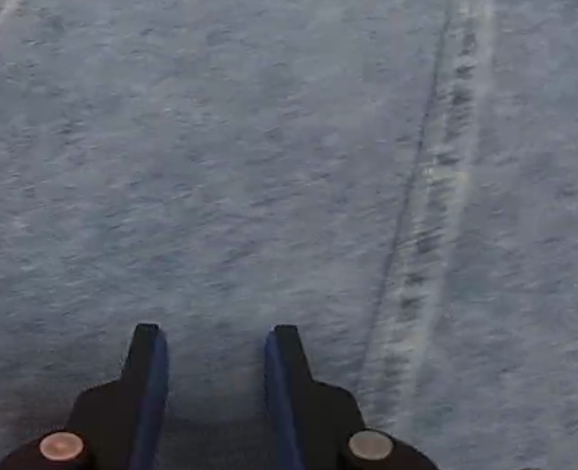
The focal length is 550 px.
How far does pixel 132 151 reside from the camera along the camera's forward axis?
0.540ft

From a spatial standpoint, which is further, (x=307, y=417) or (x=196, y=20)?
(x=196, y=20)

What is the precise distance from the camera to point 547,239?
0.521 ft

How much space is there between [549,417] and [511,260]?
49mm

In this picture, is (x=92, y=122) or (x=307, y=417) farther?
(x=92, y=122)

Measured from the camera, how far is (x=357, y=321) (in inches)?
6.06

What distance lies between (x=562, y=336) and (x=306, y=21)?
132 millimetres

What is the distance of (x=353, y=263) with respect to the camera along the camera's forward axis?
159mm

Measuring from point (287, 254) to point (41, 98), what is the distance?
0.317 feet

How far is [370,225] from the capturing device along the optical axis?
162mm

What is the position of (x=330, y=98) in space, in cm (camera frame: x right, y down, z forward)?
(1.4, -4.3, 17.0)

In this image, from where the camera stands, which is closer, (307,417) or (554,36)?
(307,417)

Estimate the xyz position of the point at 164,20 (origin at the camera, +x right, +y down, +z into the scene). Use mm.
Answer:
(-42, -74, 176)

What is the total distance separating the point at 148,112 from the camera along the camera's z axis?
16.8 centimetres

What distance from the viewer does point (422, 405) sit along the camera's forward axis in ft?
0.483

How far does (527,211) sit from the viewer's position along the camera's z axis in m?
0.161
